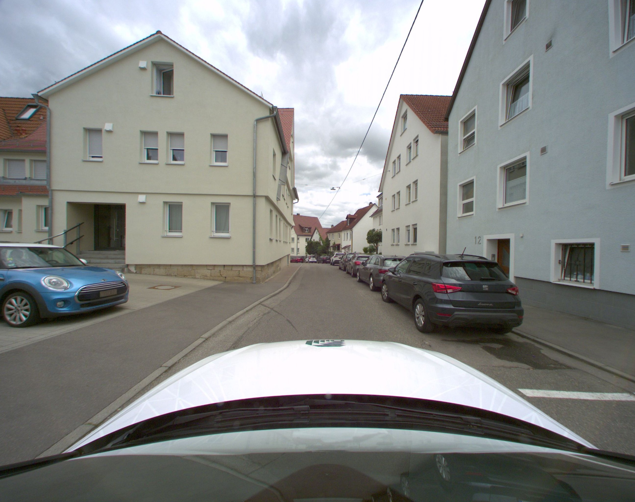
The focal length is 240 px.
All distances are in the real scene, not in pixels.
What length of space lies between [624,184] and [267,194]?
10.2 m

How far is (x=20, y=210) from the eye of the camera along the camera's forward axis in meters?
12.1

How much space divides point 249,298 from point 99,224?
9650mm

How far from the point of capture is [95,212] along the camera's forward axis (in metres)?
11.1

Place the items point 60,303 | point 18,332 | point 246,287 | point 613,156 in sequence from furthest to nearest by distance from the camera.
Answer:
point 246,287 → point 613,156 → point 60,303 → point 18,332

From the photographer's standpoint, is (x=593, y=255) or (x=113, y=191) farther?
(x=113, y=191)

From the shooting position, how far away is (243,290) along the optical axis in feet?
28.3

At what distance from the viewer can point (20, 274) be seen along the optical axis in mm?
4197

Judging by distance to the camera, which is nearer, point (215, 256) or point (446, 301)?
point (446, 301)

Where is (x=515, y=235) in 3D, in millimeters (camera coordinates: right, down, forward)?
(6032, -444, 7422)

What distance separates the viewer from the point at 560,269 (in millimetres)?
6195

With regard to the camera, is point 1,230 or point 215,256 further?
point 1,230

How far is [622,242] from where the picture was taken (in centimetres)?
479

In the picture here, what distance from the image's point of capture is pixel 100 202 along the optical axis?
32.6 feet

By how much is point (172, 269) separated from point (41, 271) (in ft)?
19.8

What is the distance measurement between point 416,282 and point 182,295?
6.55 meters

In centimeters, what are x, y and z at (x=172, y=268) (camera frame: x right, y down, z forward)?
(-647, 79, 1029)

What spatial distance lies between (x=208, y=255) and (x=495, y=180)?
1119 cm

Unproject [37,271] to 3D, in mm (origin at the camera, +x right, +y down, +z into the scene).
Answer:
(-5246, 400, 4386)

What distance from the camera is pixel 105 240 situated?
11818 mm

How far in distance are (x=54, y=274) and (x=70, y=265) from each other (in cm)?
89

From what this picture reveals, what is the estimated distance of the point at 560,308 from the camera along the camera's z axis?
606 cm

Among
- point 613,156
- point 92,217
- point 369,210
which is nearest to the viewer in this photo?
point 613,156
